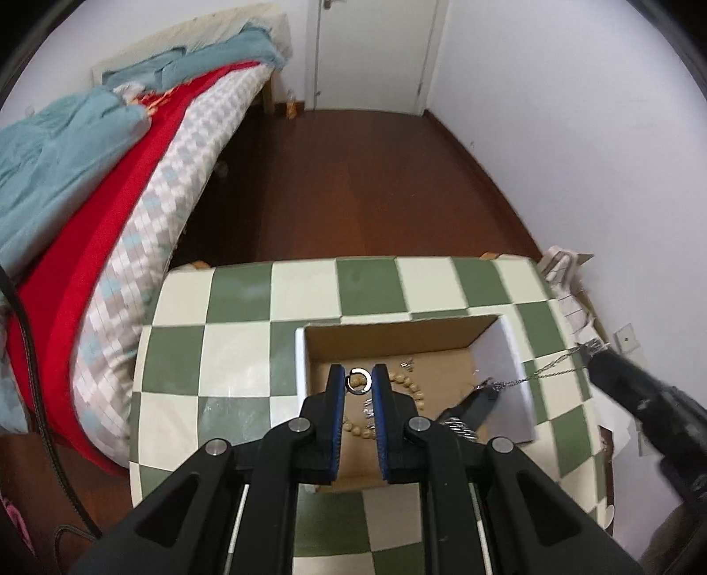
The camera is separated from the green-and-cream checked cloth seen at 239,319 by 27.7 centimeters.
Looking at the dark wood floor seen at 354,186 and pixel 283,250, the one further back is the dark wood floor seen at 354,186.
In the depth comparison of the open cardboard box seen at 398,330 and pixel 522,157, the closer one is the open cardboard box seen at 398,330.
Between pixel 135,278 and pixel 482,168, the one lying at greater depth is pixel 482,168.
The distance between the lens and pixel 361,69 is 144.1 centimeters.
